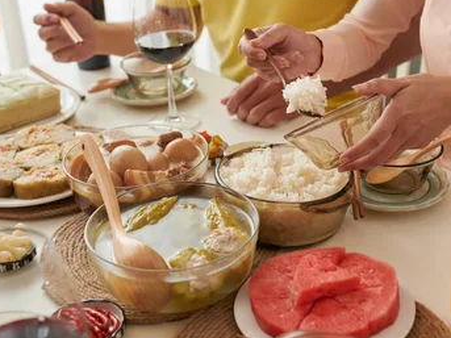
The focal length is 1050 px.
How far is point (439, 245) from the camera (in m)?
1.141
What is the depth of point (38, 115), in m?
1.490
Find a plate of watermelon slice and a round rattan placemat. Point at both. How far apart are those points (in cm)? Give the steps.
Plate of watermelon slice: pixel (326, 297), depth ≈ 102.2 cm
Round rattan placemat: pixel (90, 278), depth ≈ 110.9 cm
Offset across the image ≈ 24.6 cm
Depth offset = 110.9 - 102.2 = 8.7 cm
Straight-line distance = sqrt(offset across the image^2 + depth offset^2) = sqrt(24.6^2 + 8.7^2) = 26.1 cm
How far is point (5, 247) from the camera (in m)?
1.106
